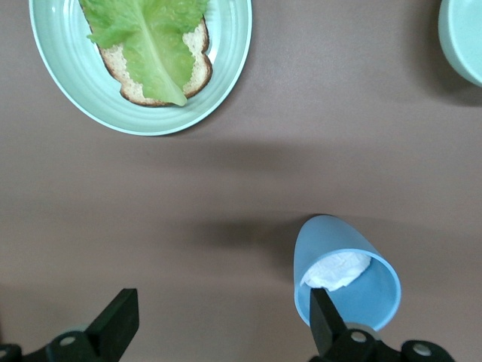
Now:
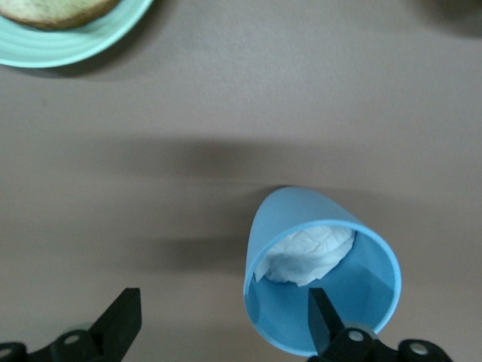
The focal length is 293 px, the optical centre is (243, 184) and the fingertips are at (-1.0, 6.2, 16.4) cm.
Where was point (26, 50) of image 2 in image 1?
[143, 121]
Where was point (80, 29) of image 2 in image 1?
[178, 105]
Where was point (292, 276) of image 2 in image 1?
[325, 283]
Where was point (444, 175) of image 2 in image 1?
[448, 208]
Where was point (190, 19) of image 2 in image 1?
[253, 96]
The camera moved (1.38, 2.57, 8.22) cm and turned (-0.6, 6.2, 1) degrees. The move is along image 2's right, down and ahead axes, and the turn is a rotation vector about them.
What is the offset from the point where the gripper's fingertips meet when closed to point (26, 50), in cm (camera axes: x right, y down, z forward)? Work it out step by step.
Match in image 1: (143, 121)
Lens distortion: small
Corrected for the turn = (143, 121) rotated by (0.6, -6.2, -1) degrees = (105, 117)
Disparity in x = 105 - 26 = 79 px
Pixels from centre = 105 - 243 = -138 px
Depth = (focal length × move right - pixels from centre × move ahead) / disparity = (293 × 1.38 - (-138) × 8.22) / 79 = (404.34 - (-1134.36)) / 79 = 1538.7 / 79 = 19.5 cm
Right of the camera ≈ -14.6 cm
Down from the camera ≈ -9.0 cm
Offset = (right, down, depth) - fingertips = (-14.6, -9.0, 19.5) - (-1.0, 6.2, 16.4) = (-13.6, -15.2, 3.1) cm
Would the fingertips close on that exact spot? no
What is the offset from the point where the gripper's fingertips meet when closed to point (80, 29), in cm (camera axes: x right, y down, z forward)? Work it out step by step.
Match in image 1: (178, 105)
Lens distortion: small
Corrected for the turn = (178, 105) rotated by (0.6, -6.2, -1) degrees = (142, 101)
Disparity in y = 101 - 29 = 72 px
Pixels from centre = 101 - 184 = -83 px
Depth = (focal length × move down - pixels from centre × move ahead) / disparity = (293 × 2.57 - (-83) × 8.22) / 72 = (753.01 - (-682.26)) / 72 = 1435.27 / 72 = 19.9 cm
Right of the camera = (x - centre x) × depth / focal length = (80 - 243) × 19.9 / 293 = -11.1 cm
Down from the camera = (y - centre y) × depth / focal length = (29 - 184) × 19.9 / 293 = -10.5 cm
Offset = (right, down, depth) - fingertips = (-11.1, -10.5, 19.9) - (-1.0, 6.2, 16.4) = (-10.1, -16.7, 3.5) cm
Would the fingertips close on that exact spot? no
